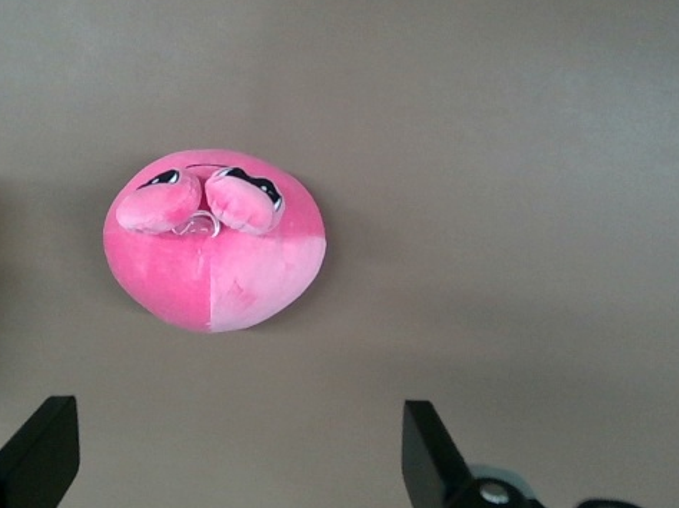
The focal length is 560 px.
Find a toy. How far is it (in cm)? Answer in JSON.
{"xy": [214, 232], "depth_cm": 41.1}
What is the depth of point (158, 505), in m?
0.58
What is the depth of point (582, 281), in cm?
54.5
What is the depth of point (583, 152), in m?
0.53
